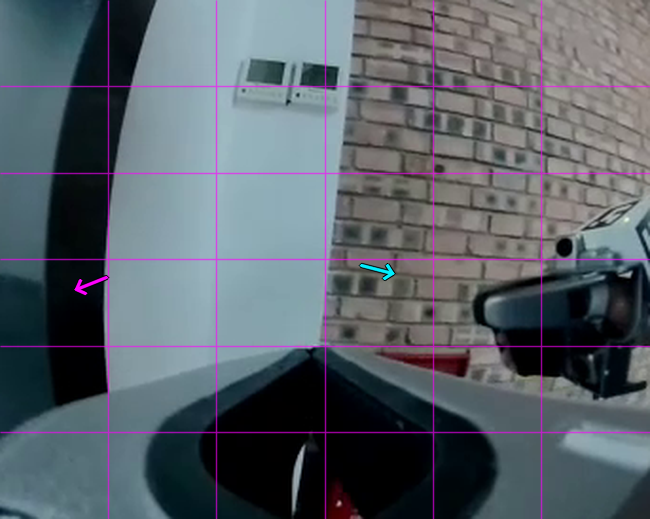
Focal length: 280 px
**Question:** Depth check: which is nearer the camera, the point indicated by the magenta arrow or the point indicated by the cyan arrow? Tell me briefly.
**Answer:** The point indicated by the magenta arrow is in front.

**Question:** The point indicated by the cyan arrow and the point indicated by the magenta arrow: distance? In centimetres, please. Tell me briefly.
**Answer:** Roughly 63.5 cm in a straight line.

